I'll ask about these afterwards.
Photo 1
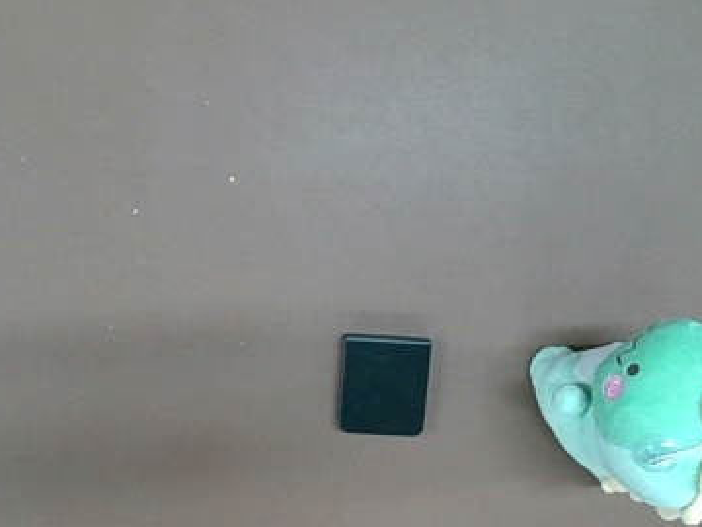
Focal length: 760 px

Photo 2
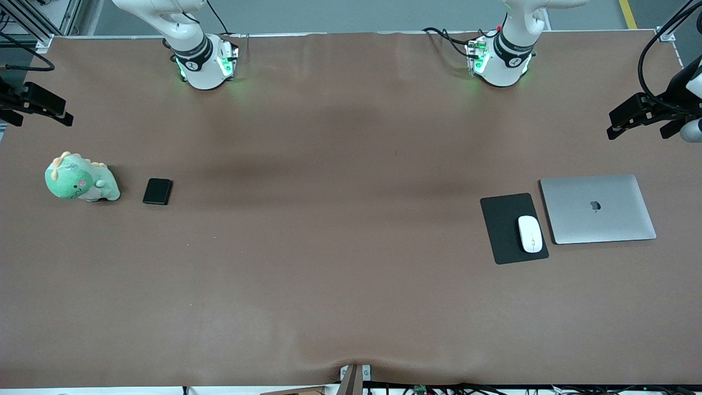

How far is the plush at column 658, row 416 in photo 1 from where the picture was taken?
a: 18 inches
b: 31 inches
a
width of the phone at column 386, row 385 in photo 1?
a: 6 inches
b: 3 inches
b
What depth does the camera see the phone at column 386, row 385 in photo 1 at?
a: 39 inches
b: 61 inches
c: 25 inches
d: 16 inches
c
